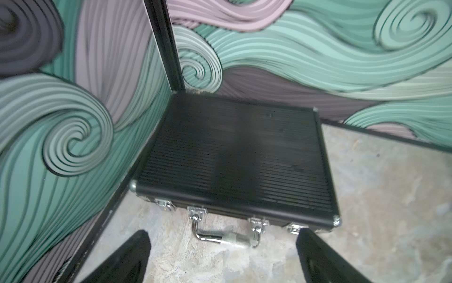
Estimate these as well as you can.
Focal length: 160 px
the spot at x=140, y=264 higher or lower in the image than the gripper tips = lower
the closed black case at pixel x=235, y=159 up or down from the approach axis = down
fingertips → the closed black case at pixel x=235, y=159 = 6.2 in
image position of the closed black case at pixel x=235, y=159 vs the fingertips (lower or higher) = higher
